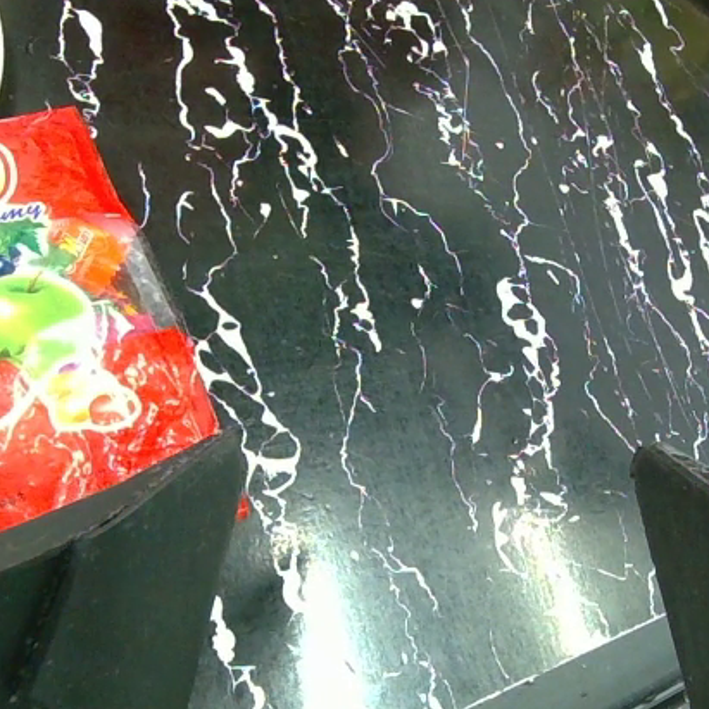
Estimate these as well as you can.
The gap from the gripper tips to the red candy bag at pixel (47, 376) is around 15 cm.
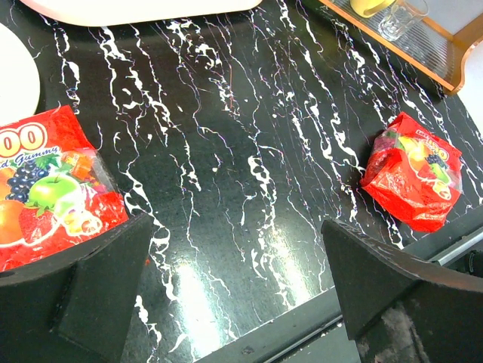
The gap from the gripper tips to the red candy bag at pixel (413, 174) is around 38 cm.
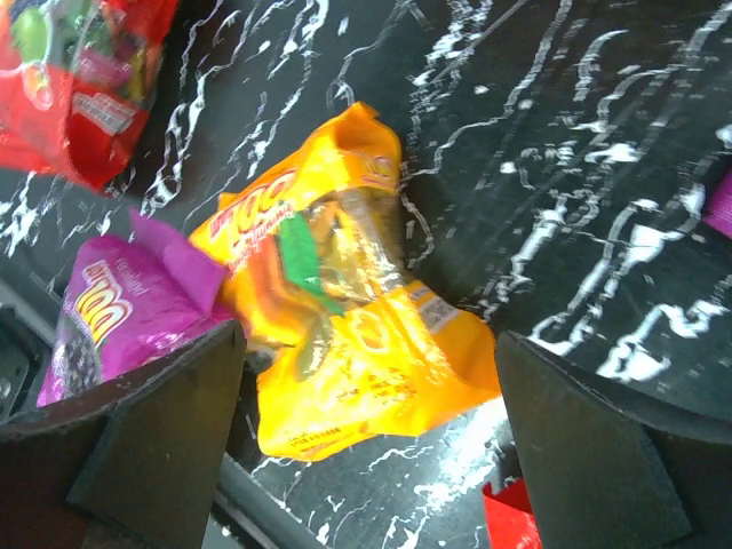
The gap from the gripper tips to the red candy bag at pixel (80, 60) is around 27 cm.
